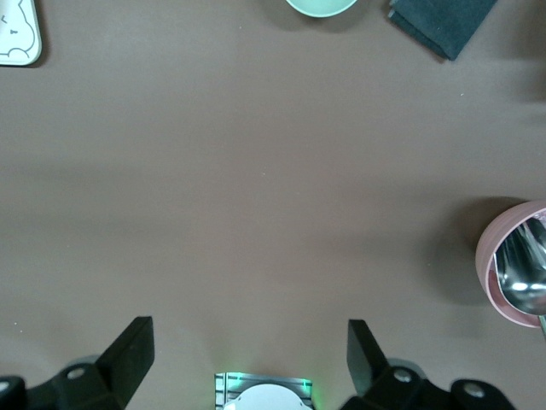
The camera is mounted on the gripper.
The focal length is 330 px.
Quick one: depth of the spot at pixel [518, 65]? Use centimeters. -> 46.1
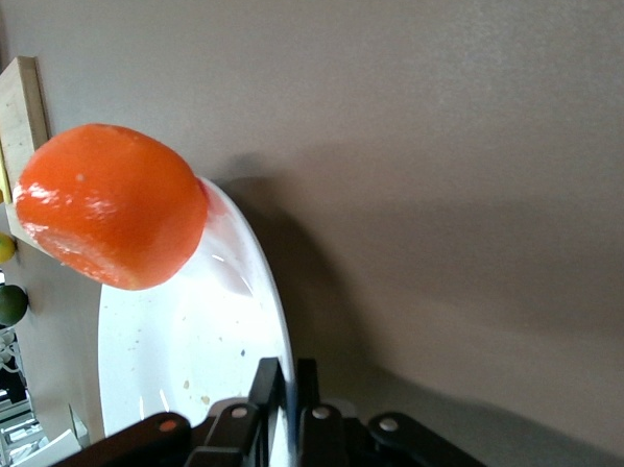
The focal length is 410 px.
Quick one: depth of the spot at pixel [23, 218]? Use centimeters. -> 15.0
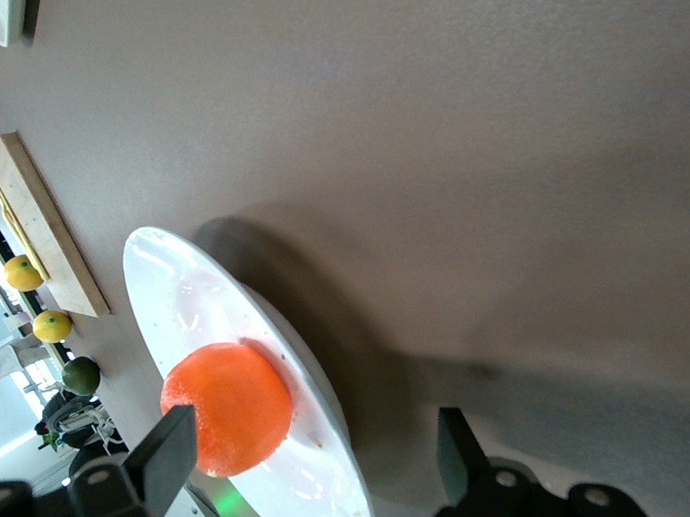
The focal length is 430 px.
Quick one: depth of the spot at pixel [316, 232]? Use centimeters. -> 18.0
